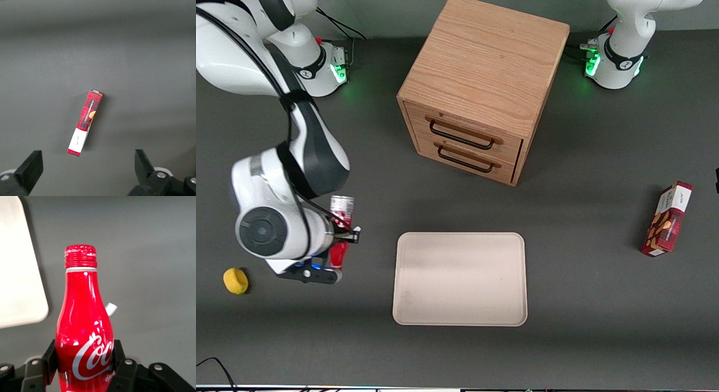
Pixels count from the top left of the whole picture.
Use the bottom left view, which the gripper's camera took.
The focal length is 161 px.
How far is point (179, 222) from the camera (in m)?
0.332
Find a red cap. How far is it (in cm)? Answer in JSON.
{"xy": [79, 255], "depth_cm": 12.8}
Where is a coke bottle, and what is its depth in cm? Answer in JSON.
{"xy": [84, 326], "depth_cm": 12.2}
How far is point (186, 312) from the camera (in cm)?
40.6
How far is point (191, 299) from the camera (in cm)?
39.5
